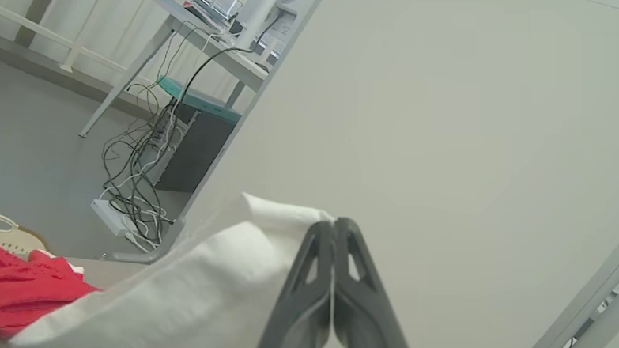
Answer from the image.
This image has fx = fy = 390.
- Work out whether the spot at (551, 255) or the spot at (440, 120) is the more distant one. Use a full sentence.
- Depth comparison of the spot at (551, 255) and the spot at (440, 120): the farther is the spot at (440, 120).
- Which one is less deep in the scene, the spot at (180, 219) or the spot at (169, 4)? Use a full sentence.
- Checking the spot at (180, 219) against the spot at (169, 4), the one with less depth is the spot at (180, 219).
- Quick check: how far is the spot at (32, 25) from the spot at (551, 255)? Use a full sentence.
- The spot at (32, 25) and the spot at (551, 255) sit about 2942mm from each other.
